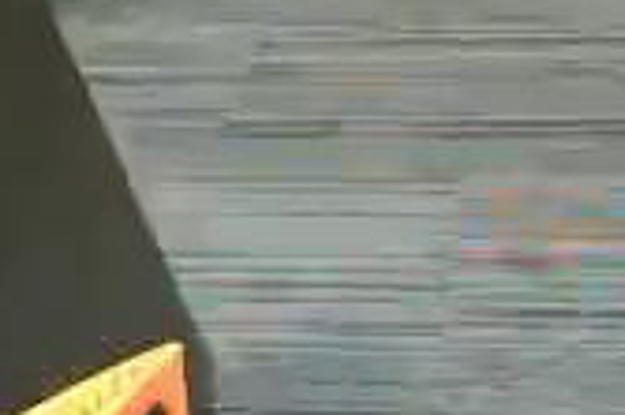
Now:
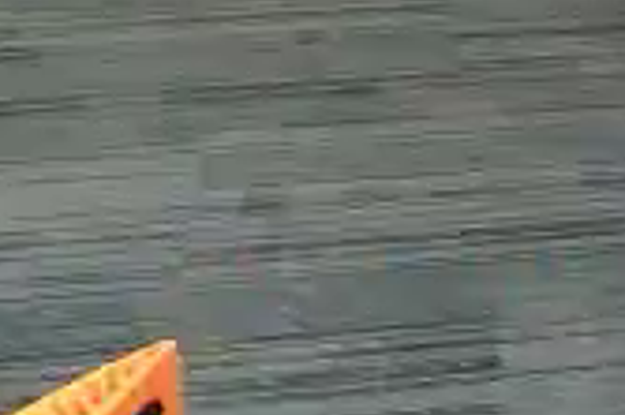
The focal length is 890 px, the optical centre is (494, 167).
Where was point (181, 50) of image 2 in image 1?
[434, 75]
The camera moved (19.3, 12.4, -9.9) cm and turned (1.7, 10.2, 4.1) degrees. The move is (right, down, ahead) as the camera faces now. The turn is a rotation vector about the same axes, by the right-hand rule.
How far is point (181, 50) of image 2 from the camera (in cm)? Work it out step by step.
In image 1: (434, 75)
Lens distortion: small
Without the rotation = (434, 75) rotated by (-1.7, -10.2, -4.1) degrees = (266, 110)
Disparity in x = 266 − 181 = 85 px
Pixels from centre = 266 − 494 = -228 px
Depth = (focal length × move right − pixels from centre × move ahead) ÷ disparity = (890 × 19.3 − (-228) × (-9.9)) ÷ 85 = (17177 − 2257.2) ÷ 85 = 14919.8 ÷ 85 = 175.5 cm
